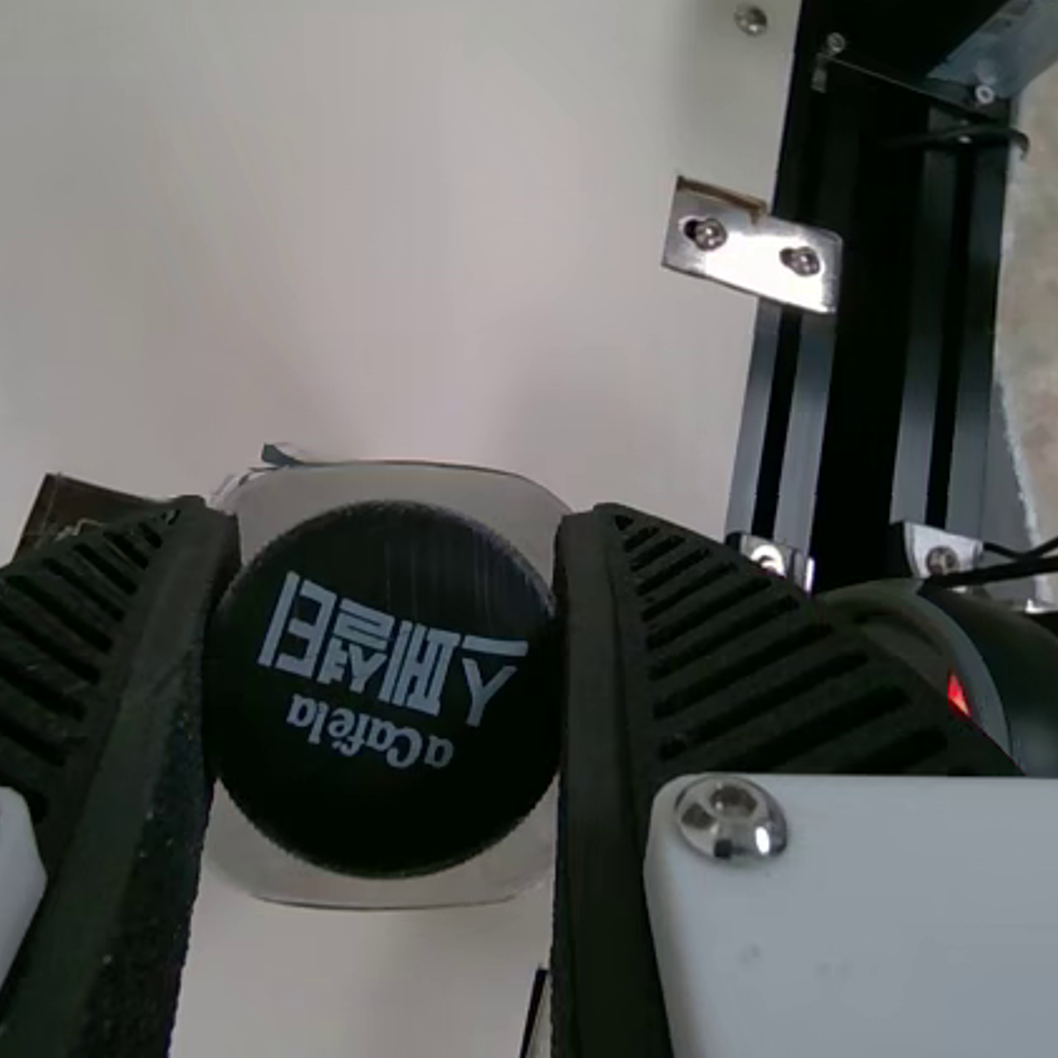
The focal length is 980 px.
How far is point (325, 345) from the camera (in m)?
0.33
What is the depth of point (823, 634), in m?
0.10
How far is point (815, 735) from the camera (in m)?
0.08
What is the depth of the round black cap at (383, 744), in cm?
10.3
